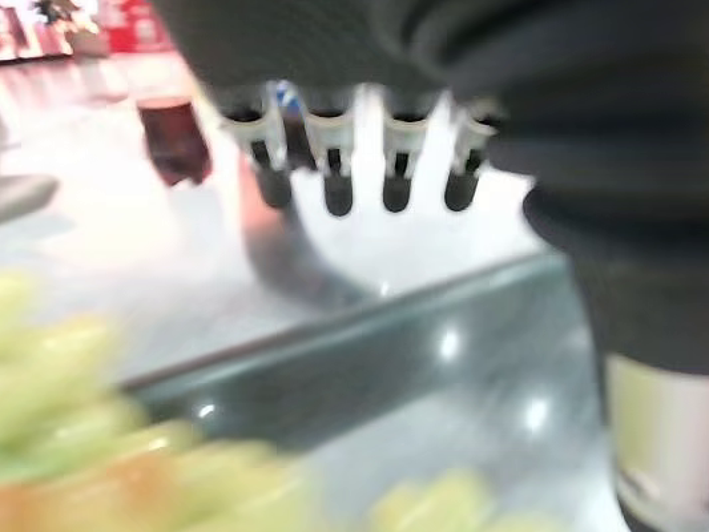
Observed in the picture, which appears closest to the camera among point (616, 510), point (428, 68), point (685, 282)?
point (685, 282)

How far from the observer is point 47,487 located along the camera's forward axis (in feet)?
0.27

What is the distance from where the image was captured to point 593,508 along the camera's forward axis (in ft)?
0.46

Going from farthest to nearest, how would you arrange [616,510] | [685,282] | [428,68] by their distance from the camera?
1. [616,510]
2. [428,68]
3. [685,282]

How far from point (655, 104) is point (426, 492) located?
10.4 cm

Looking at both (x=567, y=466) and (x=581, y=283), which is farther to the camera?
(x=567, y=466)

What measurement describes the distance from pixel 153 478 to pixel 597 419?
0.557 ft

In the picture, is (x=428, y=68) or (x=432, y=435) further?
(x=432, y=435)

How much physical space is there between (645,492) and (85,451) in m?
0.12

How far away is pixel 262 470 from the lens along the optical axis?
0.10 metres

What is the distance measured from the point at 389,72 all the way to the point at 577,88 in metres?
0.04

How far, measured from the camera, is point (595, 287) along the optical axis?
0.06 meters

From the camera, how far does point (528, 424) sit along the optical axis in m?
0.17

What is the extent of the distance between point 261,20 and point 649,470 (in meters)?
0.10

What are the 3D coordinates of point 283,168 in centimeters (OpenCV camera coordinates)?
(-2.4, -3.3, 14.7)

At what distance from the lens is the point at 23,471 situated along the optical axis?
0.10 m

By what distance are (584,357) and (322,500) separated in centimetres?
14.2

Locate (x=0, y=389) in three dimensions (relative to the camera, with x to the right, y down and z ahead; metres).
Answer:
(-0.086, 0.030, 0.103)

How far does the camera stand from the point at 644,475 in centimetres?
6.5

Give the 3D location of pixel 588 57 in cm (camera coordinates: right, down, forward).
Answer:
(2.5, -2.2, 4.6)

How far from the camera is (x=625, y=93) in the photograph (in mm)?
46

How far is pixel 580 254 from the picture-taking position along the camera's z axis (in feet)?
0.18

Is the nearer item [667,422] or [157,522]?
[667,422]
